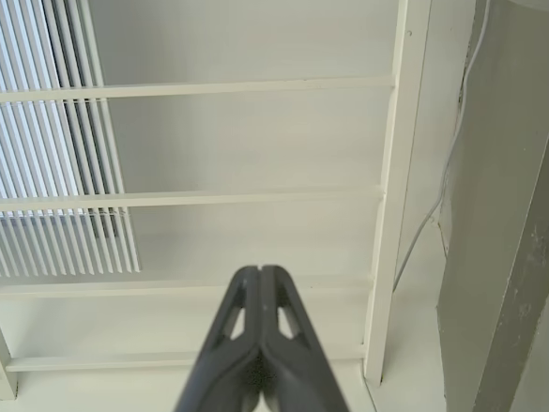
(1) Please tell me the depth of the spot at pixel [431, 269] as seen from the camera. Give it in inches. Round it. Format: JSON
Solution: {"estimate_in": 43}
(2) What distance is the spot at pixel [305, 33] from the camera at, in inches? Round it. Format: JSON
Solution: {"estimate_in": 38}
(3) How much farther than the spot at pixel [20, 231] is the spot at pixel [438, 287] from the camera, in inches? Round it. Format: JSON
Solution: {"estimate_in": 6}
